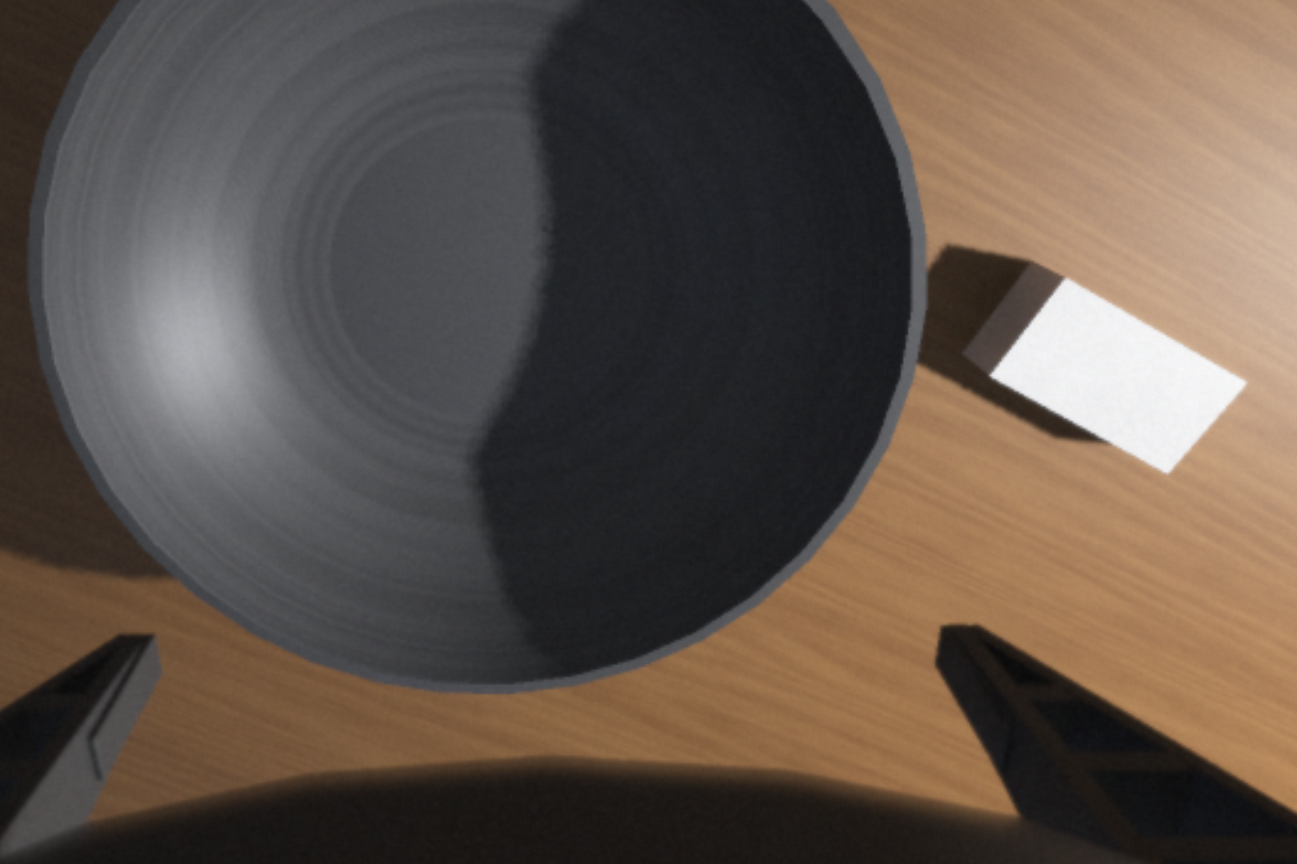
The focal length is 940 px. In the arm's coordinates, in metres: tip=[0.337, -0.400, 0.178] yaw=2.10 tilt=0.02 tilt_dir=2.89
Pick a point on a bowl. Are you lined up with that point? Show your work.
Bowl: at (478, 264)
Going straight down, the gripper lands at: (530, 259)
Offset right in the picture ~ -0.014 m
Offset up in the picture ~ -0.001 m
Picture right, in the arm's axes = (cos(yaw), sin(yaw)) = (cos(2.10), sin(2.10)) = (-0.505, 0.863)
Picture up, in the arm's axes = (-sin(yaw), cos(yaw)) = (-0.863, -0.505)
Move = offset right * picture right + offset up * picture up = -0.014 * (-0.505, 0.863) + (-0.001) * (-0.863, -0.505) = (0.008, -0.012) m
Goal = tip + move = (0.337, -0.400) + (0.008, -0.012) = (0.345, -0.412) m
Length of the move = sqrt(0.008**2 + (-0.012)**2) = 0.014 m
Lined up (within 0.02 m)? 0.014 < 0.02, so yes
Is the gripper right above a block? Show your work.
Block: at (1101, 368)
Going straight down, the gripper lands at: (530, 259)
Offset right in the picture ~ 0.144 m
Offset up in the picture ~ -0.030 m
Picture right, in the arm's axes = (cos(yaw), sin(yaw)) = (cos(2.10), sin(2.10)) = (-0.505, 0.863)
Picture up, in the arm's axes = (-sin(yaw), cos(yaw)) = (-0.863, -0.505)
Move = offset right * picture right + offset up * picture up = 0.144 * (-0.505, 0.863) + (-0.030) * (-0.863, -0.505) = (-0.047, 0.139) m
Goal = tip + move = (0.337, -0.400) + (-0.047, 0.139) = (0.290, -0.261) m
Length of the move = sqrt((-0.047)**2 + 0.139**2) = 0.147 m
Lined up (within 0.02 m)? 0.147 >= 0.02, so no
